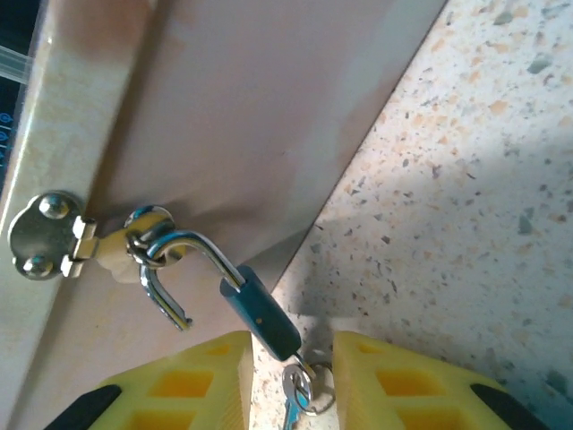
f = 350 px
Would the padlock at (261, 315) have a bigger row number than the key at (291, 412) in an image array where row 0 is the top?
=> no
Counting pixel columns from the left edge, does the small silver hasp plate at (43, 235) come after the middle column?
=> no
